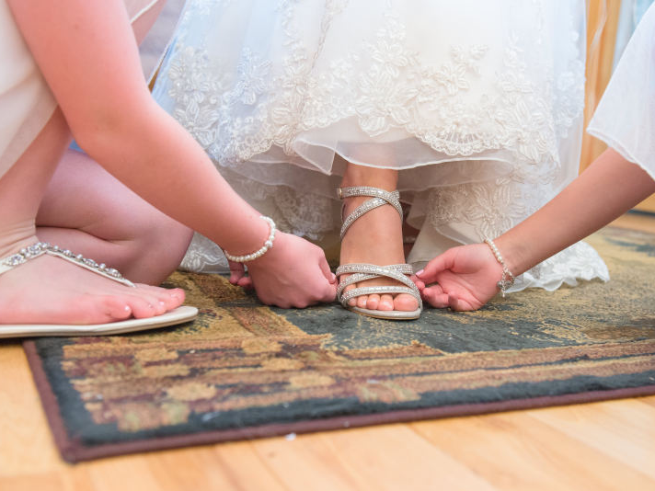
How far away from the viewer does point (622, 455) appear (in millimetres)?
503

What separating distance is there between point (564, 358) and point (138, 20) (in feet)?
2.06

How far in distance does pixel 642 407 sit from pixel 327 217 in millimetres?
647

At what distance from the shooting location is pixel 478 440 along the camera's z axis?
502 millimetres

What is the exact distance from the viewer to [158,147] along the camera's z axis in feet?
2.09

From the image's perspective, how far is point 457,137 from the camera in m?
0.83

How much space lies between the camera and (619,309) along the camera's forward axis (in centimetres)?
97

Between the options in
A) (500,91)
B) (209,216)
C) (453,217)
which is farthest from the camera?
(453,217)

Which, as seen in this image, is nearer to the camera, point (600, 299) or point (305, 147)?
point (305, 147)

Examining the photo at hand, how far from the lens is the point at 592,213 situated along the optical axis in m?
0.81

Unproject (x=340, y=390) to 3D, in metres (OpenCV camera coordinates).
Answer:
(0.01, 0.12, 0.54)

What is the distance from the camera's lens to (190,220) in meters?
0.71

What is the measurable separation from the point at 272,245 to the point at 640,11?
2.20m

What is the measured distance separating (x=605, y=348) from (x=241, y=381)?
429mm

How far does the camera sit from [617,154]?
2.59 ft

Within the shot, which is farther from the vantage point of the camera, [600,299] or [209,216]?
[600,299]

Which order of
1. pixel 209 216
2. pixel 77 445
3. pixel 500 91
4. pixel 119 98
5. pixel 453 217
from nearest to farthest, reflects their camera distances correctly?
pixel 77 445
pixel 119 98
pixel 209 216
pixel 500 91
pixel 453 217

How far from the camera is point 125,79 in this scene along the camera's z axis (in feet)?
1.98

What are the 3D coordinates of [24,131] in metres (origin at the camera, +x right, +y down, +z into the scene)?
(-0.31, -0.12, 0.65)

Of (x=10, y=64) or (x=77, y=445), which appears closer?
(x=77, y=445)

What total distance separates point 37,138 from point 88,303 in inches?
7.1

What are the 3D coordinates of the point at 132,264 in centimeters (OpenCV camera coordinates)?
(-27, 3, 88)

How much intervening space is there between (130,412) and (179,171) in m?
0.27
